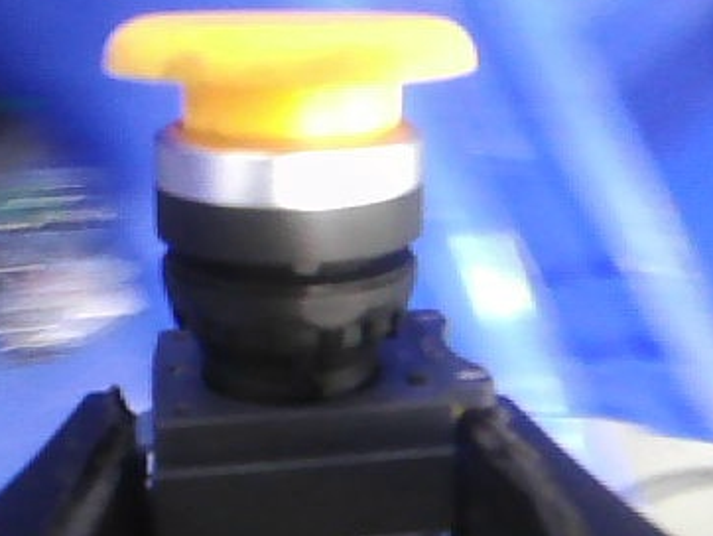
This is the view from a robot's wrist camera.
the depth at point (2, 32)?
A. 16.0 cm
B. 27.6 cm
B

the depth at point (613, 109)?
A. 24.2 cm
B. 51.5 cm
B

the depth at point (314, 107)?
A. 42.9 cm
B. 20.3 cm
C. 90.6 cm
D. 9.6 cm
D

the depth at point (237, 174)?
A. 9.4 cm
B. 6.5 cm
A

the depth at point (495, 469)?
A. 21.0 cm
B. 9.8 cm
B

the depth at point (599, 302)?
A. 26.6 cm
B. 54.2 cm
A

